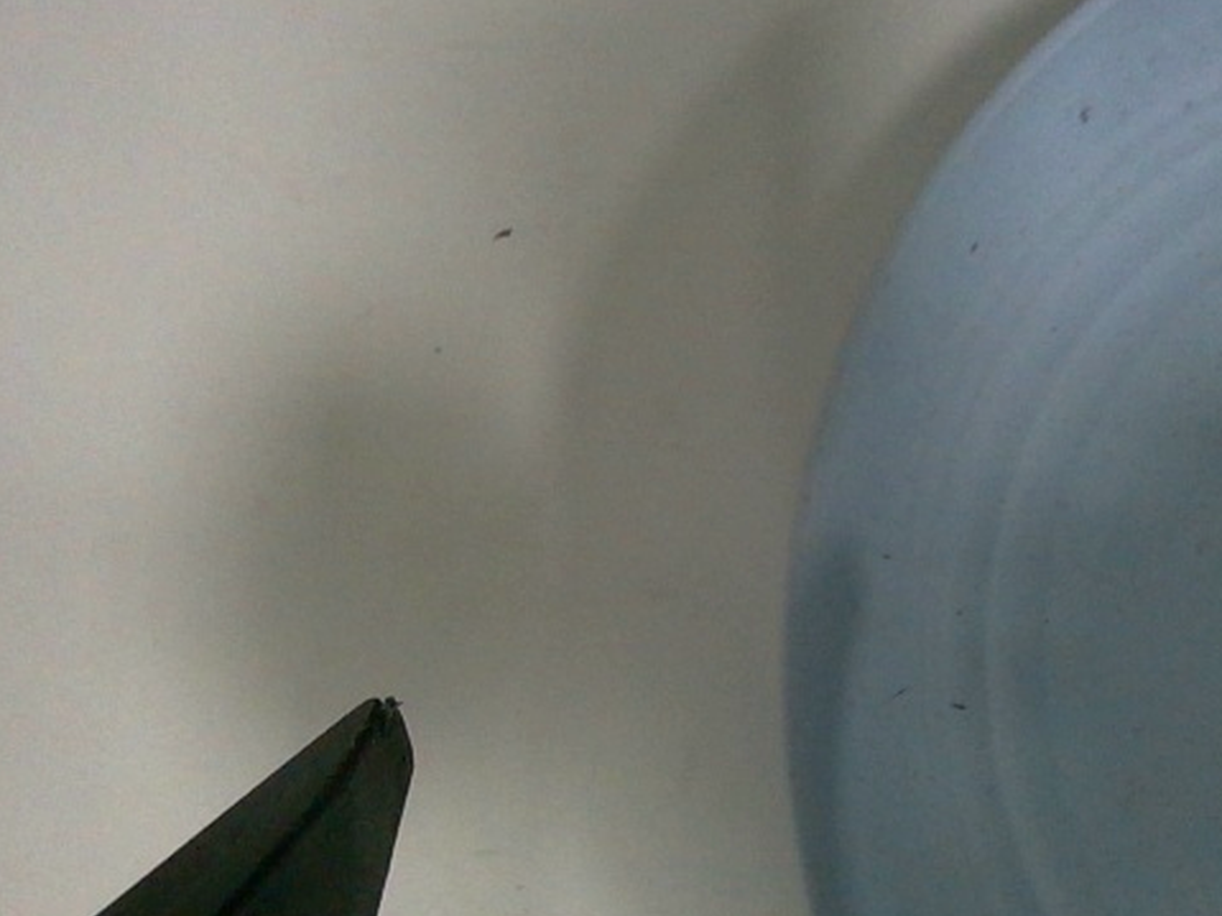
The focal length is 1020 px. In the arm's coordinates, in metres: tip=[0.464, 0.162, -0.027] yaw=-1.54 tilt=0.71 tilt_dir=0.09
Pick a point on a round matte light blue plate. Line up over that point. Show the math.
Round matte light blue plate: at (1172, 506)
Spot straight below the gripper: (784, 703)
Gap right in the picture ≈ 0.054 m
Gap up in the picture ≈ 0.028 m
Picture right, in the arm's axes = (cos(yaw), sin(yaw)) = (cos(-1.54), sin(-1.54)) = (0.031, -1.000)
Picture up, in the arm's axes = (-sin(yaw), cos(yaw)) = (1.000, 0.031)
Move = gap right · picture right + gap up · picture up = 0.054 · (0.031, -1.000) + 0.028 · (1.000, 0.031) = (0.030, -0.053) m
Target = tip + move = (0.464, 0.162) + (0.030, -0.053) = (0.494, 0.109) m
Length of the move = √(0.030² + (-0.053)²) = 0.061 m
Lined up before the move (within 0.02 m)? 0.061 ≥ 0.02, so no
